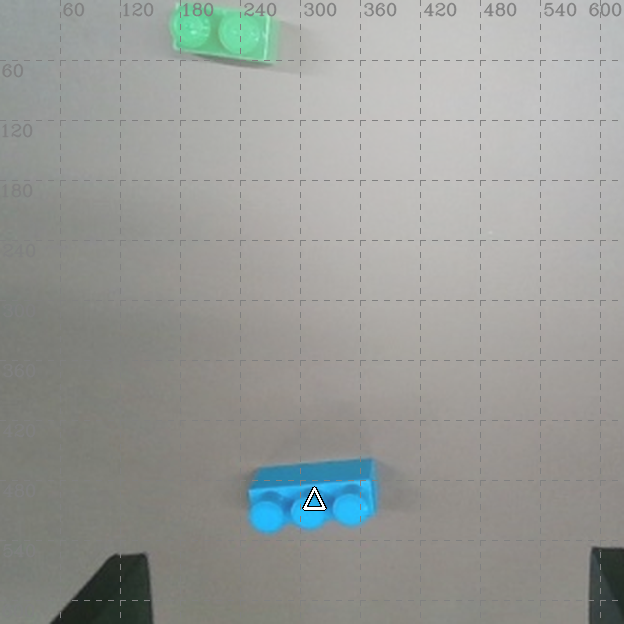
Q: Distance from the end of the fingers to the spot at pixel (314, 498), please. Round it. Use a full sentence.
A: The distance from the fingertips to the spot at pixel (314, 498) is 42 centimetres.
